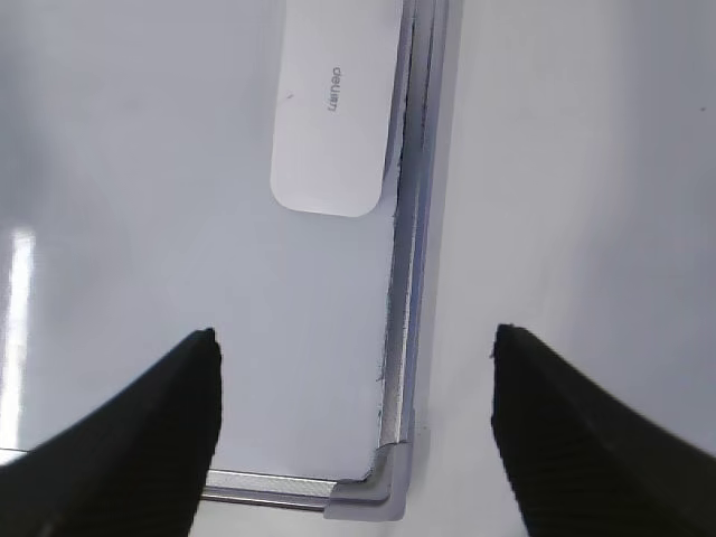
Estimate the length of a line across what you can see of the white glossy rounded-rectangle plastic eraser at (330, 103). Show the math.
Actual size ≈ 6.2 cm
Edge pixels: (278, 98), (389, 110)
Size in pixels = √((389 - 278)² + (110 - 98)²) = 112 px
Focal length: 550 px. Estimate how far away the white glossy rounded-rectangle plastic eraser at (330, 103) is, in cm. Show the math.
Distance = focal length × actual size / size in pixels = 550 × 6.2 / 112 = 30.4 cm
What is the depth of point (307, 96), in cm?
30.3
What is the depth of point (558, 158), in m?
0.34
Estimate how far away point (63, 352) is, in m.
0.34
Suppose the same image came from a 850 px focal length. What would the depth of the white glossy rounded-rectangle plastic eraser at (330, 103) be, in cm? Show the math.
Distance = focal length × actual size / size in pixels = 850 × 6.2 / 112 = 47.1 cm
